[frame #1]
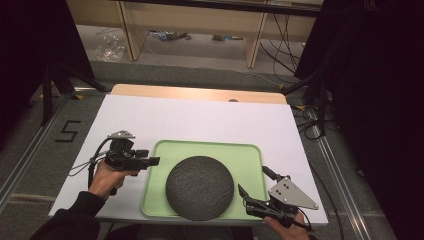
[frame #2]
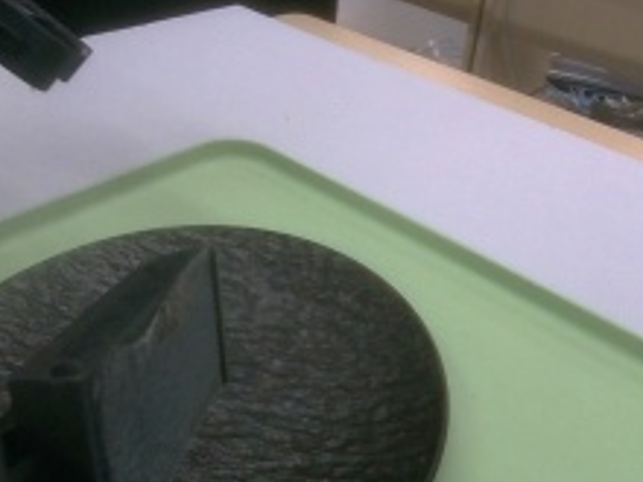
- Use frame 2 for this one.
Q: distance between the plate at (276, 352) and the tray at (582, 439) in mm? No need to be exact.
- 140 millimeters
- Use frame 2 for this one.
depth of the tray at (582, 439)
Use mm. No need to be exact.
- 266 millimeters
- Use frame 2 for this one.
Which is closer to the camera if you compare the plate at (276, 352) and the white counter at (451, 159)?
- the plate
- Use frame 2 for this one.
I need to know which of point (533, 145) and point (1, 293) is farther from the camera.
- point (533, 145)
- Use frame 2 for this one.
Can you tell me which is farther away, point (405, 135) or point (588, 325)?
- point (405, 135)
